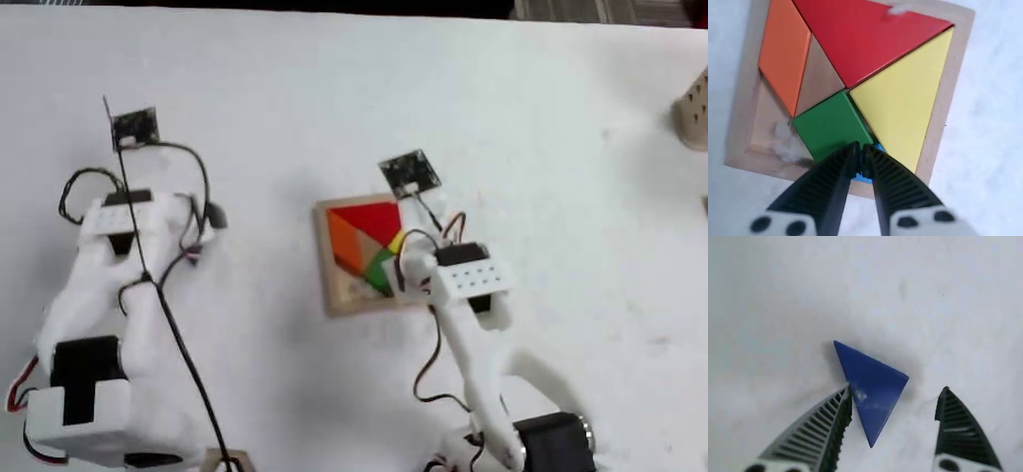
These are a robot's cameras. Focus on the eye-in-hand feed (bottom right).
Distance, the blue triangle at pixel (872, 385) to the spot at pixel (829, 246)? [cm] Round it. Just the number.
8
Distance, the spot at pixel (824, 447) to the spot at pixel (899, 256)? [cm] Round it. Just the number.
10
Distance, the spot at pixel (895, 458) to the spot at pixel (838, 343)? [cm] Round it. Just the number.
8
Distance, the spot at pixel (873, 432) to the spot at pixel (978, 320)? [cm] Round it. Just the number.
9
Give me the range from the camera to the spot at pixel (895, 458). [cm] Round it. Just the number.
13
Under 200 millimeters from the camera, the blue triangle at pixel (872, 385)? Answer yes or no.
Yes
